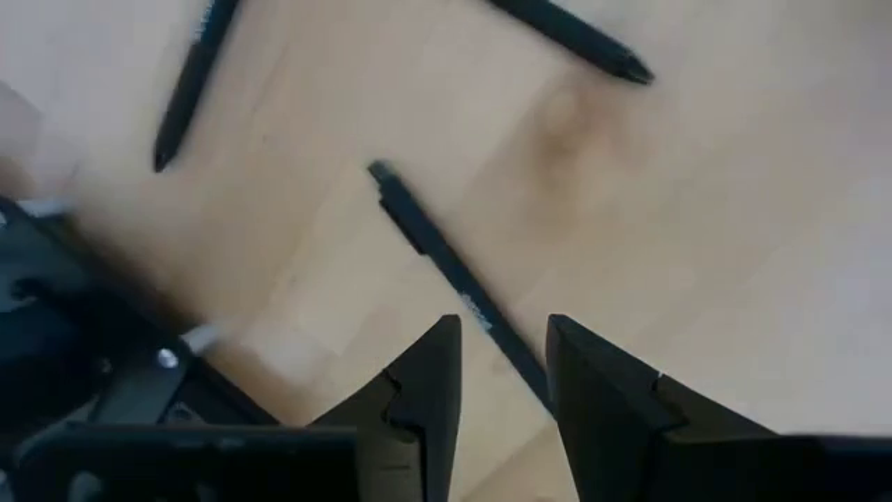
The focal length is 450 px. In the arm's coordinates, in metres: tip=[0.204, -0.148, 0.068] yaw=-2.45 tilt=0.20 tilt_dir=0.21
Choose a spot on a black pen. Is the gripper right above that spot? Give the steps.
Black pen: pixel (212, 28)
Where the gripper would land: (510, 253)
Gap right in the image ≈ -0.122 m
Gap up in the image ≈ 0.089 m
Image right, in the arm's axes = (cos(yaw), sin(yaw)) = (cos(-2.45), sin(-2.45)) = (-0.770, -0.638)
Image up, in the arm's axes = (-sin(yaw), cos(yaw)) = (0.638, -0.770)
Move = gap right * image right + gap up * image up = -0.122 * (-0.770, -0.638) + 0.089 * (0.638, -0.770) = (0.151, 0.009) m
Goal = tip + move = (0.204, -0.148) + (0.151, 0.009) = (0.355, -0.139) m
Distance to move = sqrt(0.151^2 + 0.009^2) = 0.151 m
Lined up (within 0.02 m)? 0.151 >= 0.02, so no
